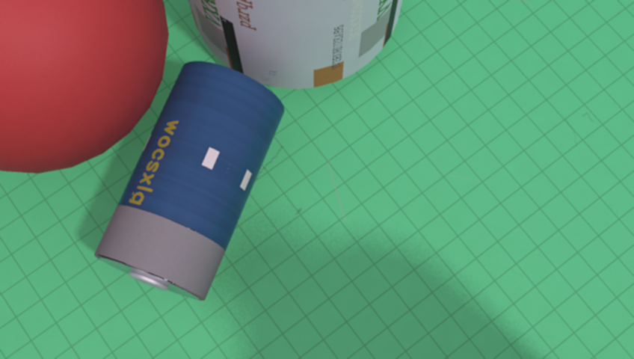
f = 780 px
[request] Verify: width of the battery located at (192, 180) > 3 in?
[reply] no
[request] Need the battery located at (192, 180)'s length. Give it in inches. Digits only.
[reply] 2.5
[request] How far into the scene is the battery located at (192, 180), counting from the camera? Give it in inches. Digits only.
[reply] 8.2
